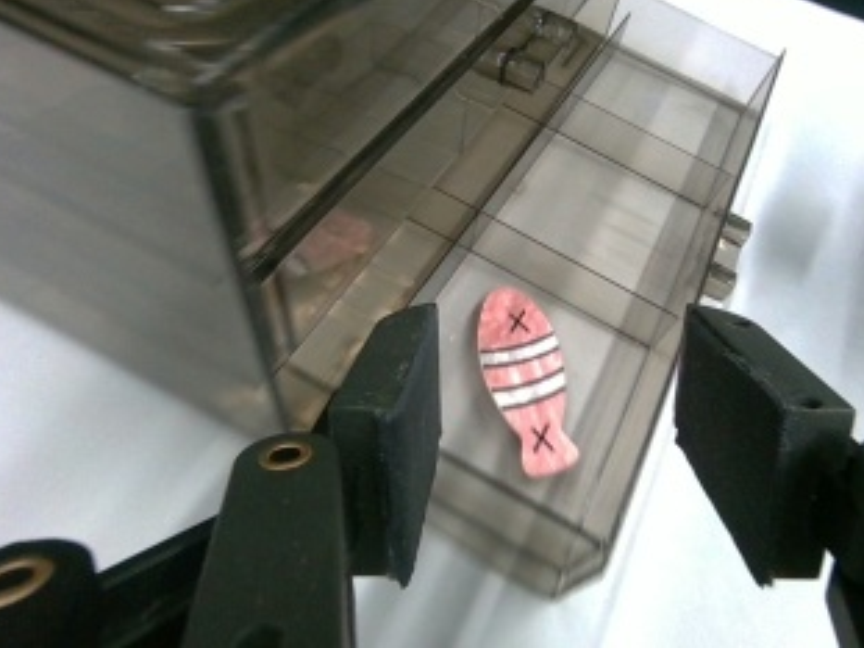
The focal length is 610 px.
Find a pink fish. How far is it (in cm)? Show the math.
Pixel: (523, 365)
Opposite edges: (490, 387), (564, 375)
Size in the image = √((564 − 490)² + (387 − 375)²) = 75 px
Real size ≈ 2.1 cm
Distance from the camera = focal length × real size ÷ size in the image = 610 × 2.1 ÷ 75 = 17.1 cm
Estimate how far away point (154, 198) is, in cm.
7.9
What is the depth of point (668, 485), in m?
0.160
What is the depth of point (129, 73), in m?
0.063
